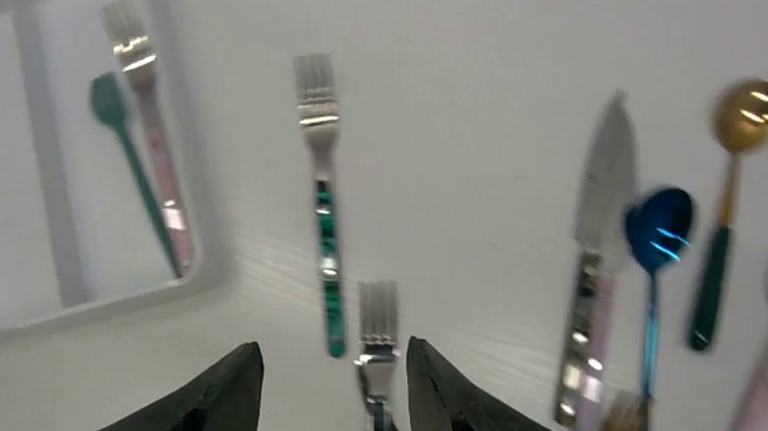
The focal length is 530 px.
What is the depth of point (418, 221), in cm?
36.0
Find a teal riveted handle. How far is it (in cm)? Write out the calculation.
Pixel: (706, 307)
Opposite edges: (698, 351), (725, 224)
Span in the image = √((725 − 698)² + (351 − 224)²) = 130 px
True span ≈ 8.5 cm
Distance = focal length × true span ÷ span in the image = 530 × 8.5 ÷ 130 = 34.7 cm
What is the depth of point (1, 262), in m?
0.380
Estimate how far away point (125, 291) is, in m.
0.367
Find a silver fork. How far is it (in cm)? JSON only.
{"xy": [127, 31], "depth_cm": 38.7}
